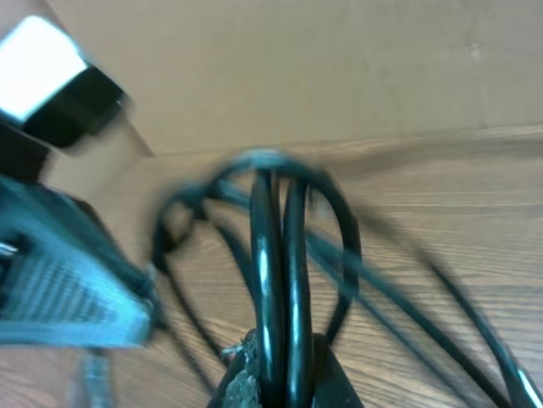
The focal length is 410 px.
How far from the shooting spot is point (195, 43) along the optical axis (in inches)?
29.14

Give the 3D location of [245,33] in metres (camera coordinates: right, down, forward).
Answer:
(-0.042, -0.278, 0.666)

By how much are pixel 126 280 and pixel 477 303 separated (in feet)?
1.08

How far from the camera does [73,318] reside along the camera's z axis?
0.16m

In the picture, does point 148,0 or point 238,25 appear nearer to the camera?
point 238,25

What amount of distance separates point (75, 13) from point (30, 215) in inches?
33.85

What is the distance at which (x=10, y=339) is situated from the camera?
0.522 feet

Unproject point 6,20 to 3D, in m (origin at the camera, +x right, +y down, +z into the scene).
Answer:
(-0.553, -0.384, 0.885)

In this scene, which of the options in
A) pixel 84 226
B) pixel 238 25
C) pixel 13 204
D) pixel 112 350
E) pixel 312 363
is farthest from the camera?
pixel 238 25

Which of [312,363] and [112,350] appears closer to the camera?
[312,363]

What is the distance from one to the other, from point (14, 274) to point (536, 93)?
0.57m

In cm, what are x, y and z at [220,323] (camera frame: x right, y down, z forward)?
(-6.3, 14.9, 51.3)

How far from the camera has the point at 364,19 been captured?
0.55m

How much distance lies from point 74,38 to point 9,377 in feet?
2.27

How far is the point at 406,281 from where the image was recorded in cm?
42.5

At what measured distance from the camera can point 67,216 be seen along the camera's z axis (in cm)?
17.7

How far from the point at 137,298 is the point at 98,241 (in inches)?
1.32

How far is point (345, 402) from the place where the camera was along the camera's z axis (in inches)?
2.42

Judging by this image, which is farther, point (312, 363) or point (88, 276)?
point (88, 276)

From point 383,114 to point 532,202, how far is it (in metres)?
0.27

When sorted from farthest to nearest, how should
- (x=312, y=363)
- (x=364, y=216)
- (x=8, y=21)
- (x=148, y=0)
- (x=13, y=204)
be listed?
(x=8, y=21)
(x=148, y=0)
(x=364, y=216)
(x=13, y=204)
(x=312, y=363)

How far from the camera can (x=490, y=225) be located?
16.85 inches

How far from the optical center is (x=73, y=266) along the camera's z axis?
164mm
